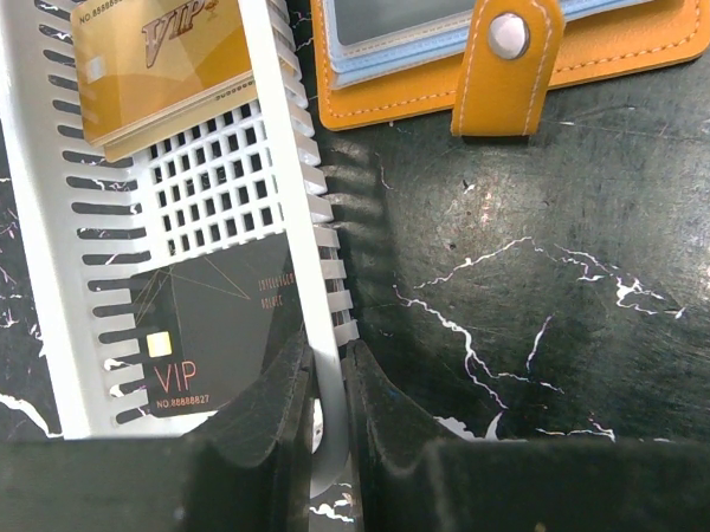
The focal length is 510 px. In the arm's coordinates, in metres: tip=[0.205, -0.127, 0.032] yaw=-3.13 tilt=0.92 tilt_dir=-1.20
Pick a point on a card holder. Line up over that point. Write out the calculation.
Card holder: pixel (654, 34)
Where the gripper would land: (356, 340)
Offset right in the image ≈ 0.082 m
Offset up in the image ≈ 0.080 m
Image right, in the arm's axes = (cos(yaw), sin(yaw)) = (cos(-3.13), sin(-3.13)) = (-1.000, -0.012)
Image up, in the arm's axes = (-sin(yaw), cos(yaw)) = (0.012, -1.000)
Move = offset right · image right + offset up · image up = 0.082 · (-1.000, -0.012) + 0.080 · (0.012, -1.000) = (-0.081, -0.081) m
Target = tip + move = (0.205, -0.127) + (-0.081, -0.081) = (0.124, -0.208) m
Length of the move = √((-0.081)² + (-0.081)²) = 0.115 m
Lined up before moving (within 0.02 m)? 0.115 ≥ 0.02, so no
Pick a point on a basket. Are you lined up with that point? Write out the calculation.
Basket: pixel (101, 207)
Where the gripper would land: (356, 340)
Offset right in the image ≈ -0.102 m
Offset up in the image ≈ 0.047 m
Image right, in the arm's axes = (cos(yaw), sin(yaw)) = (cos(-3.13), sin(-3.13)) = (-1.000, -0.012)
Image up, in the arm's axes = (-sin(yaw), cos(yaw)) = (0.012, -1.000)
Move = offset right · image right + offset up · image up = -0.102 · (-1.000, -0.012) + 0.047 · (0.012, -1.000) = (0.103, -0.046) m
Target = tip + move = (0.205, -0.127) + (0.103, -0.046) = (0.308, -0.173) m
Length of the move = √(0.103² + (-0.046)²) = 0.113 m
Lined up (within 0.02 m)? 0.113 ≥ 0.02, so no
